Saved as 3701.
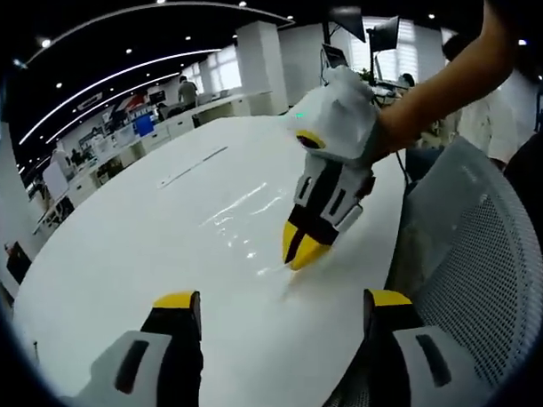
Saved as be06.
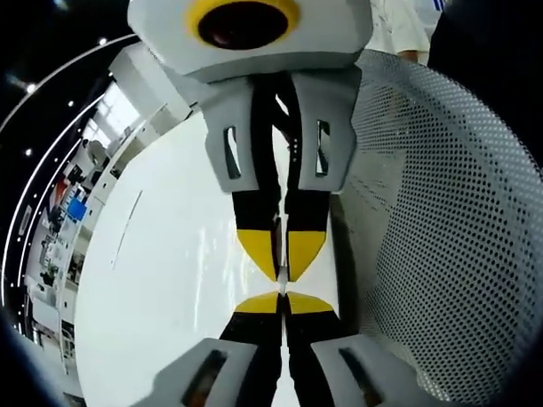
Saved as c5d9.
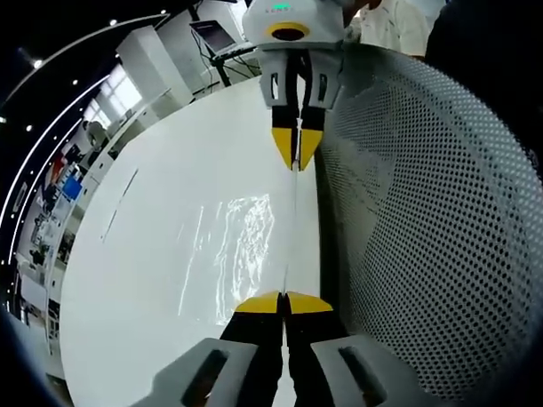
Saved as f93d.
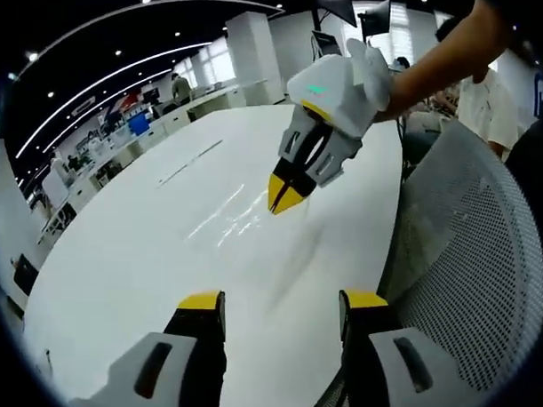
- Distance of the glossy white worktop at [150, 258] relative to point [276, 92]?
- The distance is about 459.7 centimetres.
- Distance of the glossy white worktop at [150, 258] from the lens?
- It's 29.2 centimetres away.
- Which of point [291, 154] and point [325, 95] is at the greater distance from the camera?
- Point [291, 154] is further.
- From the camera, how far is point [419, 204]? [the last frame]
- Looks like 21.5 centimetres.
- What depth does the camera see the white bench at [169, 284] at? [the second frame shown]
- The camera is 26.2 centimetres from the white bench at [169, 284].
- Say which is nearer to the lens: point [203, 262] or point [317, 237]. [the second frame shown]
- Point [317, 237] is the nearer one.
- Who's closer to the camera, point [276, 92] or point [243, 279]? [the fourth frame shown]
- The closer one is point [243, 279].
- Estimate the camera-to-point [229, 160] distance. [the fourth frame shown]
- The camera is 50.8 centimetres from point [229, 160].
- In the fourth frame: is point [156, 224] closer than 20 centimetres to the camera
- No
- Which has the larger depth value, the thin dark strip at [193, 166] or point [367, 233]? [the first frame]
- The thin dark strip at [193, 166] is deeper.
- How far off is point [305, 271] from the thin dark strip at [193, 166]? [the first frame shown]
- Estimated: 50.2 centimetres.
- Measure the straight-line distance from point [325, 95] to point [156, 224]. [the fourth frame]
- I get 40.5 centimetres.
